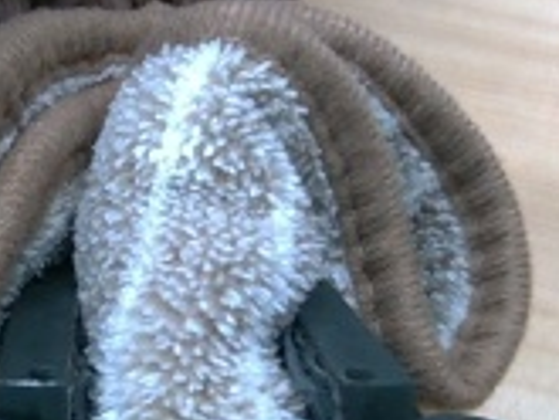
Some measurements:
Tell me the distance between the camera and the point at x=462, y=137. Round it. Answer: 4 inches
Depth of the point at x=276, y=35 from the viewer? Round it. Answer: 4 inches
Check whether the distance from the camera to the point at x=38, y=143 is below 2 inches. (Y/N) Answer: N
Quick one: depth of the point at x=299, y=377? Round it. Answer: 3 inches
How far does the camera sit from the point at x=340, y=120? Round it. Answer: 4 inches
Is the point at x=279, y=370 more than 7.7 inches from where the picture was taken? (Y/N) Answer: N
